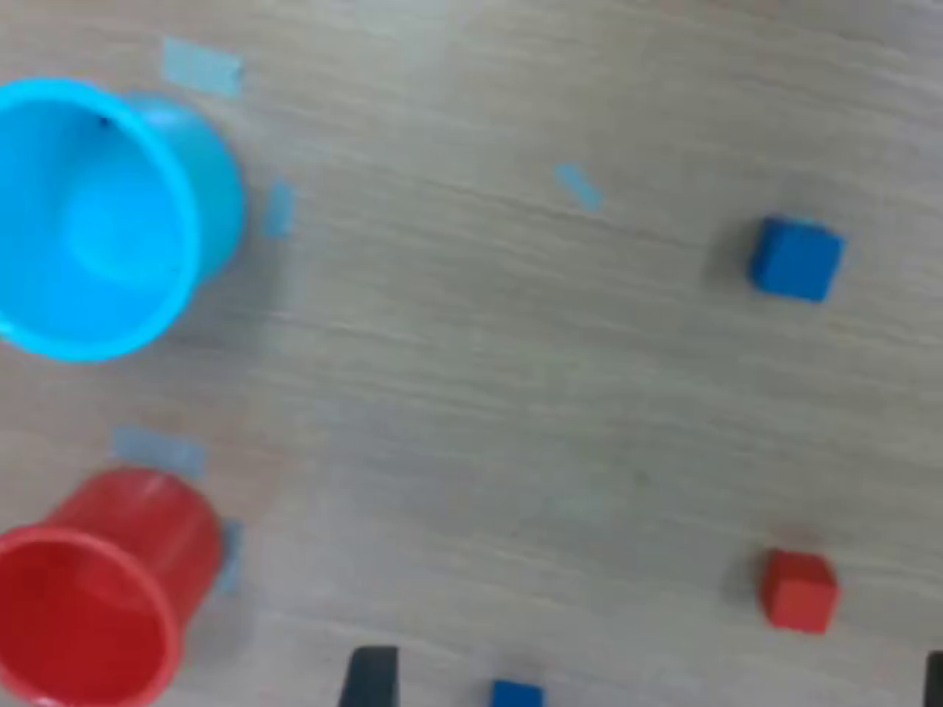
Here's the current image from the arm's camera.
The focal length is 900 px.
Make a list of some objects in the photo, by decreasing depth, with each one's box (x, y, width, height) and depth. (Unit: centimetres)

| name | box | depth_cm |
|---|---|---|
| red cup | [0, 467, 222, 240] | 45.3 |
| blue tape piece | [214, 520, 31, 75] | 45.0 |
| blue tape piece | [112, 426, 94, 56] | 43.0 |
| red cube | [760, 549, 78, 86] | 39.2 |
| blue cup | [0, 78, 246, 283] | 38.6 |
| blue tape piece | [264, 180, 31, 59] | 38.6 |
| blue tape piece | [162, 37, 83, 62] | 36.9 |
| blue tape piece | [554, 163, 49, 49] | 36.8 |
| blue cube | [750, 217, 94, 85] | 34.4 |

